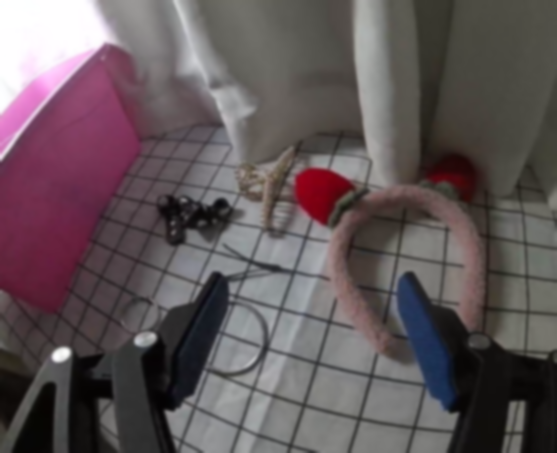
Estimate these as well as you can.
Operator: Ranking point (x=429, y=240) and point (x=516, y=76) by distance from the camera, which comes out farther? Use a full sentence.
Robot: Measured from the camera, the farther of point (x=429, y=240) and point (x=516, y=76) is point (x=429, y=240).
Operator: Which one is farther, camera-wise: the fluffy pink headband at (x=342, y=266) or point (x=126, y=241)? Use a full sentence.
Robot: Comparing the fluffy pink headband at (x=342, y=266) with point (x=126, y=241), the object at greater depth is point (x=126, y=241).
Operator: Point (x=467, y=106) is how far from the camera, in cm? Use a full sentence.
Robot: From where the picture was taken, point (x=467, y=106) is about 23.0 cm away.
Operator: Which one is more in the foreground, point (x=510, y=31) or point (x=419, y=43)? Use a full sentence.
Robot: Checking point (x=510, y=31) against point (x=419, y=43), the one with less depth is point (x=510, y=31).
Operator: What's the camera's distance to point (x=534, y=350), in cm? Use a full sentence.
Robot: From the viewpoint of this photo, point (x=534, y=350) is 19.3 cm away.
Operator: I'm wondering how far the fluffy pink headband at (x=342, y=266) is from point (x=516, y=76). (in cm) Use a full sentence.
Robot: In the real scene, point (x=516, y=76) and the fluffy pink headband at (x=342, y=266) are separated by 22.7 cm, point to point.
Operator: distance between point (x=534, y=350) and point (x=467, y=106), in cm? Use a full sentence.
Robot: The segment joining point (x=534, y=350) and point (x=467, y=106) has a length of 23.9 cm.
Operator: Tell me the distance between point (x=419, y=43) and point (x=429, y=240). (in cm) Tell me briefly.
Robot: Point (x=419, y=43) and point (x=429, y=240) are 19.2 cm apart.
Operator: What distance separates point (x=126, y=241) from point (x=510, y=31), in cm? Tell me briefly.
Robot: Straight-line distance, point (x=126, y=241) to point (x=510, y=31): 46.5 cm.
